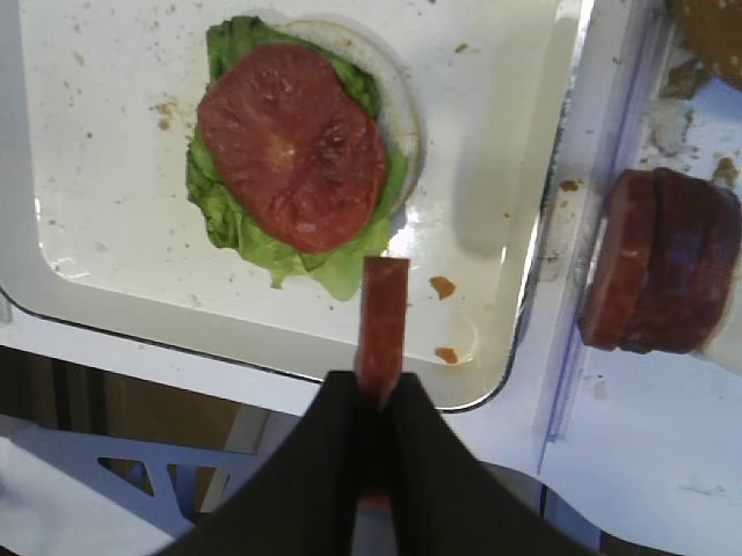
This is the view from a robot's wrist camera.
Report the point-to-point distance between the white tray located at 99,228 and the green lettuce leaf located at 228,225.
90 millimeters

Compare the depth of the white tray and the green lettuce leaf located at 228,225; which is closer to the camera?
The green lettuce leaf

